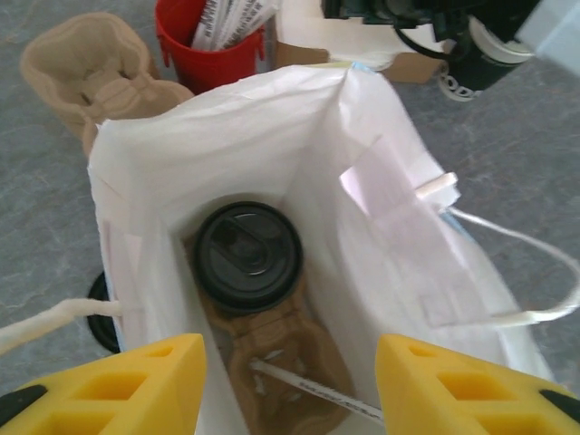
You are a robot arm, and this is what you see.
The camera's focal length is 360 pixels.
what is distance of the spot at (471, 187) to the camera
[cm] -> Looks like 44.7cm.
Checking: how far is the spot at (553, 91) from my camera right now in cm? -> Approximately 49.7cm.
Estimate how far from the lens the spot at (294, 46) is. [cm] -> Looks like 40.9cm.
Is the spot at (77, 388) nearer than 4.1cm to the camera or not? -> nope
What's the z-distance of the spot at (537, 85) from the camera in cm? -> Around 49.7cm.
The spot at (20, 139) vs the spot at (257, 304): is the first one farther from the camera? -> yep
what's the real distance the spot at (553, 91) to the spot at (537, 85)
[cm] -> About 2.3cm.
